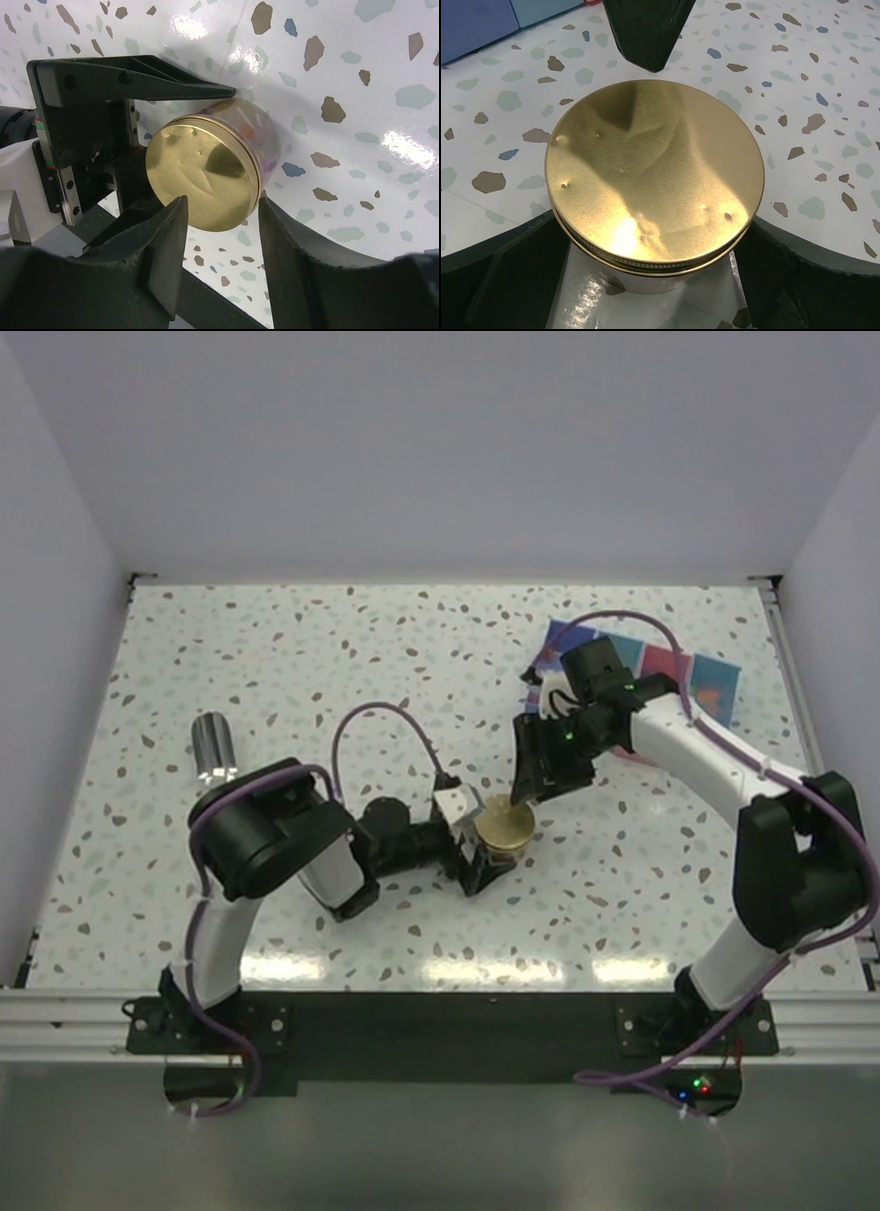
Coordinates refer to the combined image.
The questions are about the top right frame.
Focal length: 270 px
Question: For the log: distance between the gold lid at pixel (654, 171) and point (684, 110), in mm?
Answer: 33 mm

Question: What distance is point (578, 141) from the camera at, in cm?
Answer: 10.0 cm

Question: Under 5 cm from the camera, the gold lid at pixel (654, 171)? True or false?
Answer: false

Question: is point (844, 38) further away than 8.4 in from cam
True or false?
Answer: true

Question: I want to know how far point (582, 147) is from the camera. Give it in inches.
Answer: 3.9 in

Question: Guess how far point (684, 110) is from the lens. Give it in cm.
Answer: 11.3 cm

